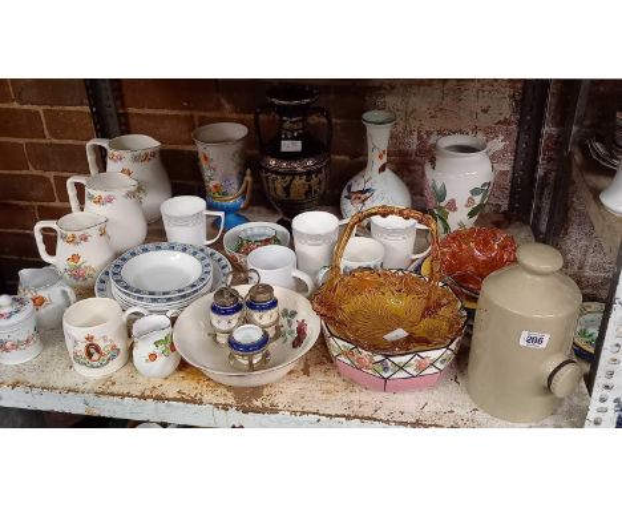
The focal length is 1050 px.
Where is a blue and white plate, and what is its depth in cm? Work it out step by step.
Location: (215, 278)
Opposite edges: (95, 290), (230, 266)
Size in the image = √((230 − 95)² + (290 − 266)²) = 137 px
True size ≈ 22.0 cm
Depth = focal length × true size ÷ size in the image = 1050 × 22.0 ÷ 137 = 168.6 cm
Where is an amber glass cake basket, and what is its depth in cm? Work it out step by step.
Location: (390, 302)
Opposite edges: (328, 273), (460, 337)
Size in the image = √((460 − 328)² + (337 − 273)²) = 147 px
True size ≈ 21.6 cm
Depth = focal length × true size ÷ size in the image = 1050 × 21.6 ÷ 147 = 154.3 cm
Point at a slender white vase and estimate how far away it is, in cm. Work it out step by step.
Location: (375, 170)
Opposite edges: (371, 206), (382, 111)
Size in the image = √((382 − 371)² + (206 − 111)²) = 96 px
True size ≈ 16.3 cm
Depth = focal length × true size ÷ size in the image = 1050 × 16.3 ÷ 96 = 178.3 cm
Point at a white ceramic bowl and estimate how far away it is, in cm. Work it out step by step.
Location: (218, 354)
Opposite edges: (177, 347), (319, 331)
Size in the image = √((319 − 177)² + (347 − 331)²) = 143 px
True size ≈ 21.3 cm
Depth = focal length × true size ÷ size in the image = 1050 × 21.3 ÷ 143 = 156.4 cm
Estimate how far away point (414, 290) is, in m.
1.595
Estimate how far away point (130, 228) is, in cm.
172.5
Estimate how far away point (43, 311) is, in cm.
161.8
